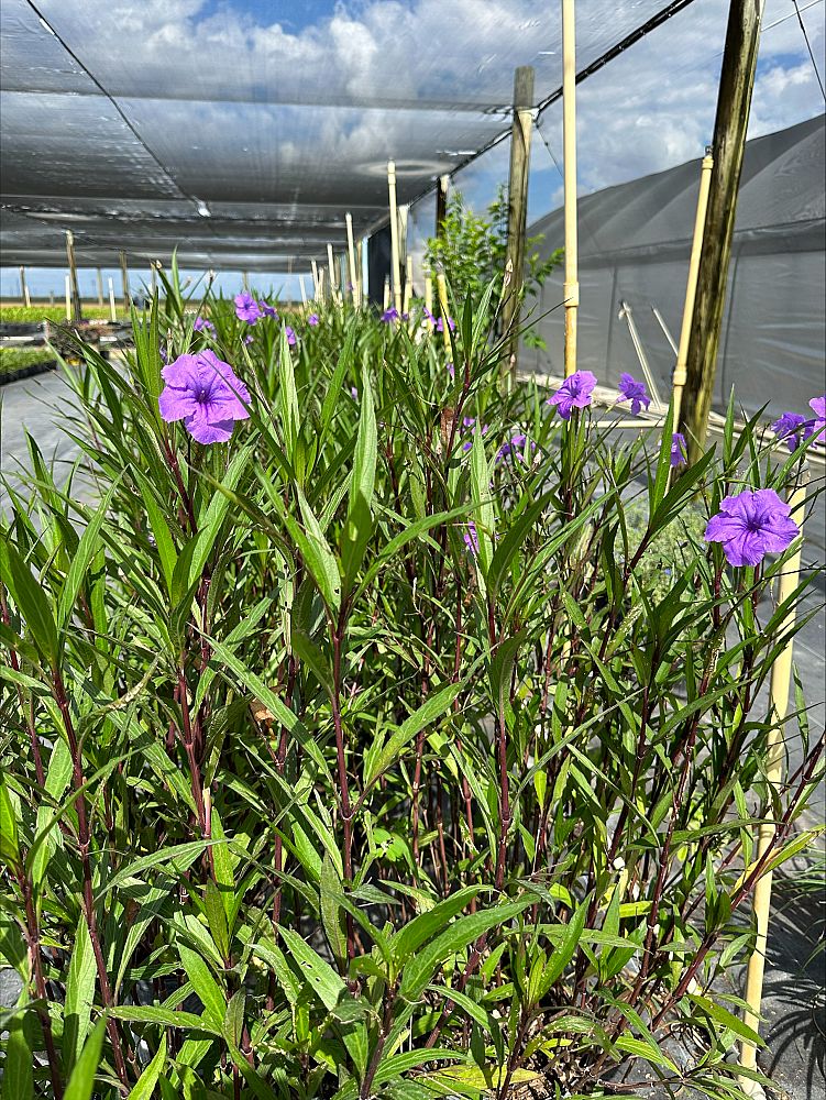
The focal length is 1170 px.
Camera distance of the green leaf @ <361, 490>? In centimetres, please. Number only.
62.2
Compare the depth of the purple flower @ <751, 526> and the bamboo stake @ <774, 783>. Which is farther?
bamboo stake
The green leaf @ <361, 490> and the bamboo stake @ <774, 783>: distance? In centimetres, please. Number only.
49.4
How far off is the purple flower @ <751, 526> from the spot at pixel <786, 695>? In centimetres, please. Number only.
21.8
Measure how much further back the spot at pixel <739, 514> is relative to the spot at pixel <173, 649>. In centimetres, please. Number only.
10.4
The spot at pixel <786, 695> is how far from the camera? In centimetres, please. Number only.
93.6
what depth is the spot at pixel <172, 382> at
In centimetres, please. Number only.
72.8
